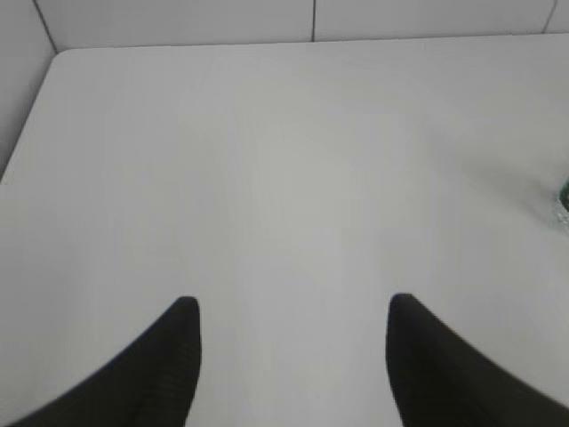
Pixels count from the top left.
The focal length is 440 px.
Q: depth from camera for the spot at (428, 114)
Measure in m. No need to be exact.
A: 0.58
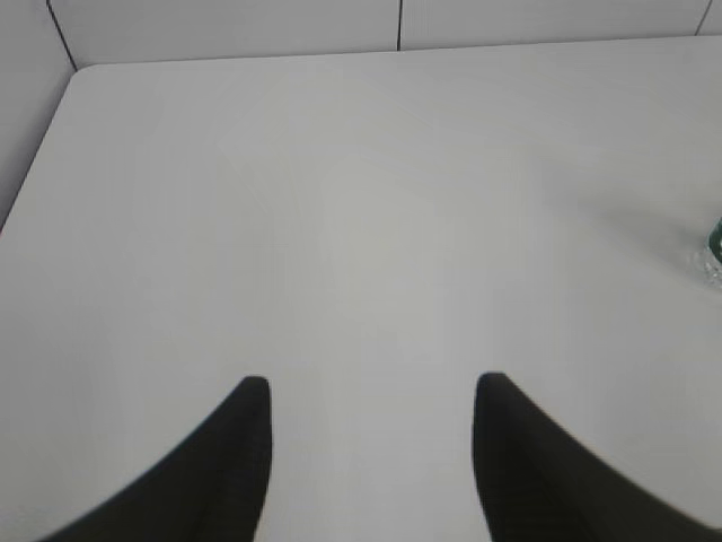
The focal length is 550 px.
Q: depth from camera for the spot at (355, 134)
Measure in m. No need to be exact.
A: 0.60
